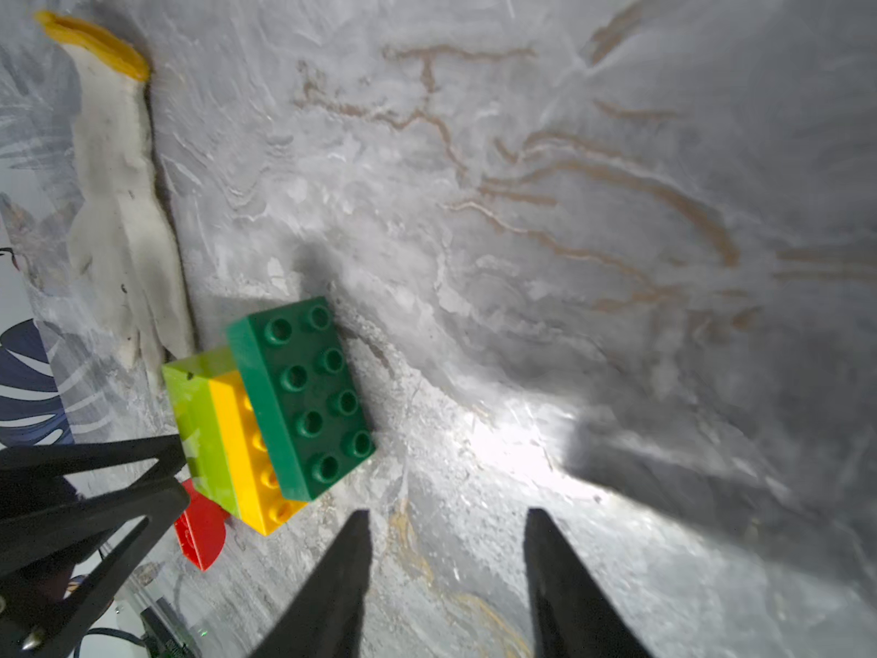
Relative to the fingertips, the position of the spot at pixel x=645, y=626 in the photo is lower.
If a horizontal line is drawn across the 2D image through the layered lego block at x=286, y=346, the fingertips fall below it.
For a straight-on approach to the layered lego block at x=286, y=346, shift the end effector 57 mm left and 25 mm up.
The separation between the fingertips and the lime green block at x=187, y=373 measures 132 mm.
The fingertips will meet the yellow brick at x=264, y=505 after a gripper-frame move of 74 mm left, 36 mm down and 35 mm forward.
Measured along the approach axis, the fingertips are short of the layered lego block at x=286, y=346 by 46 mm.
